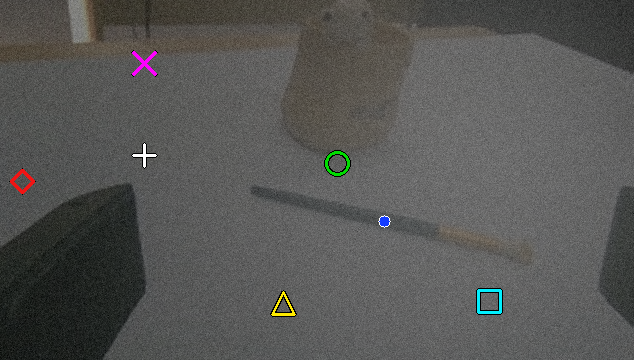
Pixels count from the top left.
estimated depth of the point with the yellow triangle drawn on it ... 21 cm.
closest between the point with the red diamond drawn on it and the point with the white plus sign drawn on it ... The point with the red diamond drawn on it.
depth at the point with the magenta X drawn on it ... 41 cm.
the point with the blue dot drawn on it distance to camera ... 26 cm.
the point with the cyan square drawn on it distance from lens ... 23 cm.
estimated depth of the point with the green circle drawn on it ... 32 cm.
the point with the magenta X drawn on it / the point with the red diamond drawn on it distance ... 19 cm.
